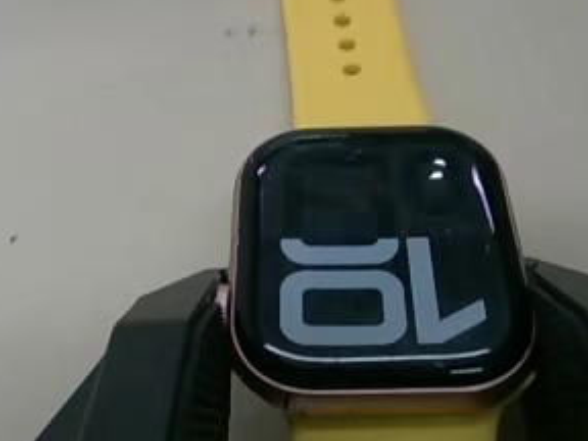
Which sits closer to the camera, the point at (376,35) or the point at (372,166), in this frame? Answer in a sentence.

Pretty sure it's the point at (372,166).

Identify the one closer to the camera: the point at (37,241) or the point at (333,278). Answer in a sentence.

The point at (333,278) is closer.

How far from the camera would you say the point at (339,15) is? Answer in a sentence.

The point at (339,15) sits about 13.4 cm away.

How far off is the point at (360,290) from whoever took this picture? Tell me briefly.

Maybe 8.7 cm.

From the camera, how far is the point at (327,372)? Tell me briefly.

Looks like 8.2 cm.

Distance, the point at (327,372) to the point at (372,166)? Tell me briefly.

roughly 2.7 cm

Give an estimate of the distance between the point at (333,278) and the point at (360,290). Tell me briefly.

0.3 cm

